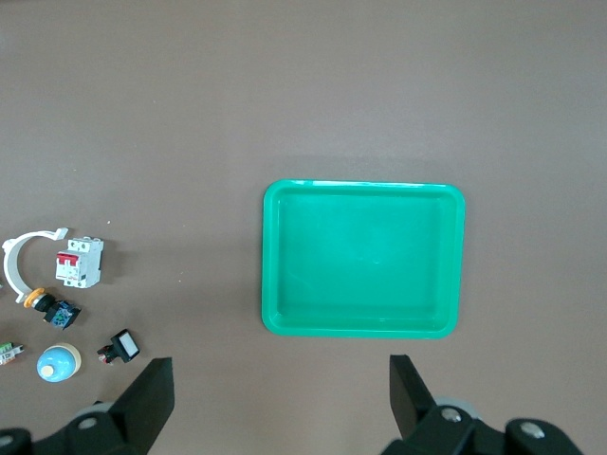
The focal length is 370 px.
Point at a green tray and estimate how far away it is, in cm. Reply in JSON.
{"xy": [362, 259], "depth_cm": 63.7}
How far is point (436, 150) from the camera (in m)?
0.617
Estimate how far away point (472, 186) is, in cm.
62.3
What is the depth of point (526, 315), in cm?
64.4
